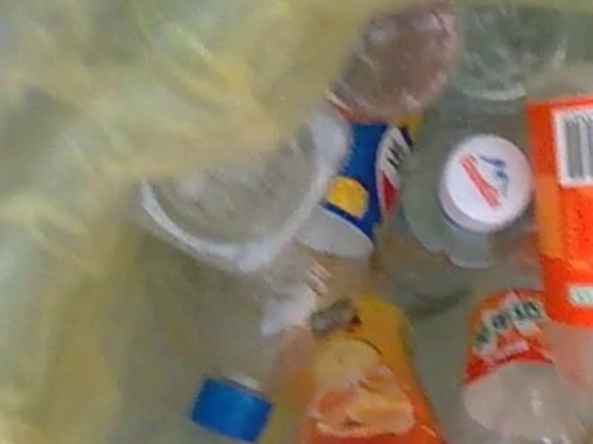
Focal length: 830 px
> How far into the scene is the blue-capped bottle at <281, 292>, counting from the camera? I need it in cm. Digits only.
34.4
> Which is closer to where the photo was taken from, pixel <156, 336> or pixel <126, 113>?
pixel <126, 113>
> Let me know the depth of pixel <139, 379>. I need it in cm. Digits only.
30.9
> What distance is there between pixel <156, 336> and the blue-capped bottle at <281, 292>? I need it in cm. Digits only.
5.2
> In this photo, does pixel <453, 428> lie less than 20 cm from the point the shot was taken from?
No
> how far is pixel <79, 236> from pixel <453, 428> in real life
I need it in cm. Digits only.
22.4
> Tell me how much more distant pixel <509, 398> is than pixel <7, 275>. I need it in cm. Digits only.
16.2
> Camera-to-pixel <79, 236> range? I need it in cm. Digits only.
16.1
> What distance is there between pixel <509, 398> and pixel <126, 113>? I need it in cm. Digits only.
22.4
